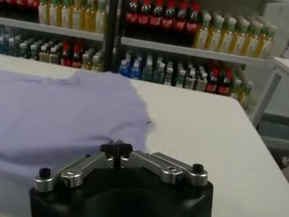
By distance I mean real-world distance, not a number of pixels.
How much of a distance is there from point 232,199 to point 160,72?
1194mm

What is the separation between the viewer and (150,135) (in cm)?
47.9

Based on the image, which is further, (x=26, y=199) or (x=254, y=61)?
(x=254, y=61)

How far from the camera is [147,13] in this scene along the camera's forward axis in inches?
54.71

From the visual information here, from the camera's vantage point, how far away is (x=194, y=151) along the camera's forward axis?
0.459 m

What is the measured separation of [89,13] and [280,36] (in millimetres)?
1110

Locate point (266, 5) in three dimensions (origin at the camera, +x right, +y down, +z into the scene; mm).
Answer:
(799, -673, 1620)

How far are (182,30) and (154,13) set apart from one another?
0.640 ft

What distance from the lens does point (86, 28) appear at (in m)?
1.442

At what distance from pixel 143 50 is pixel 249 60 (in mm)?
690

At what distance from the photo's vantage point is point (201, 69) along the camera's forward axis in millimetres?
1617

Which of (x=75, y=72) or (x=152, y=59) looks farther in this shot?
(x=152, y=59)

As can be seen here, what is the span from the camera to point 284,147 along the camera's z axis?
5.084ft

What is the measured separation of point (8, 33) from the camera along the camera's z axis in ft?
5.329

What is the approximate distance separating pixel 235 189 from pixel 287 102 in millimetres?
2235

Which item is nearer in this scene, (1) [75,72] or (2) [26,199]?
(2) [26,199]

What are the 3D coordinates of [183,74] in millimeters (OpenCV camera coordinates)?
(241, -216, 1517)

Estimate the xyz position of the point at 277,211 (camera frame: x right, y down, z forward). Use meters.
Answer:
(0.200, 0.155, 0.369)

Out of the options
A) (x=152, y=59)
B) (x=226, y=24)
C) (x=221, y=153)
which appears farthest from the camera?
(x=152, y=59)

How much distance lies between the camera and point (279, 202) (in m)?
0.384

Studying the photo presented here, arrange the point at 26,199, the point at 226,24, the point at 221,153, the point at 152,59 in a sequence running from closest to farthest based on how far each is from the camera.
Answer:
the point at 26,199
the point at 221,153
the point at 226,24
the point at 152,59

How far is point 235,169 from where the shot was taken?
43.4 centimetres
